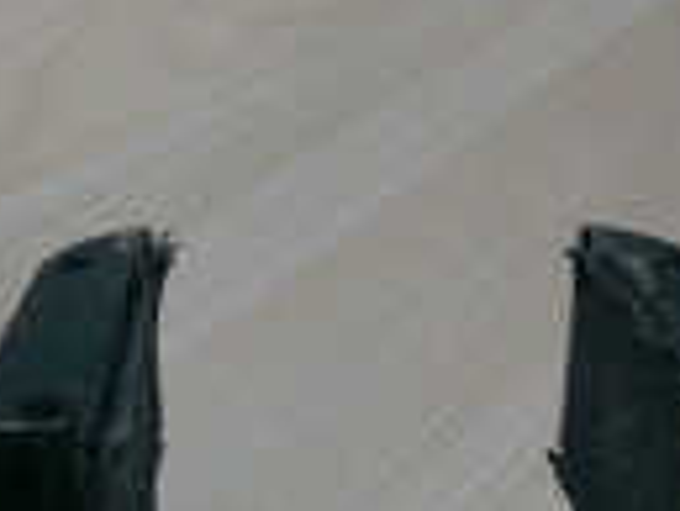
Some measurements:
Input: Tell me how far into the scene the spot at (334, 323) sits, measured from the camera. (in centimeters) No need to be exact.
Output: Roughly 21 centimeters from the viewpoint.
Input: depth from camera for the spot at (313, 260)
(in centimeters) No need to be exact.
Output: Somewhere near 21 centimeters.
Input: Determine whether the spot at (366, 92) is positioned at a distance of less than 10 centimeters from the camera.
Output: No
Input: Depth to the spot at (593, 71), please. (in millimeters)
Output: Roughly 268 millimeters from the viewpoint.
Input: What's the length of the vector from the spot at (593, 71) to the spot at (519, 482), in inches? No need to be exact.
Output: roughly 4 inches
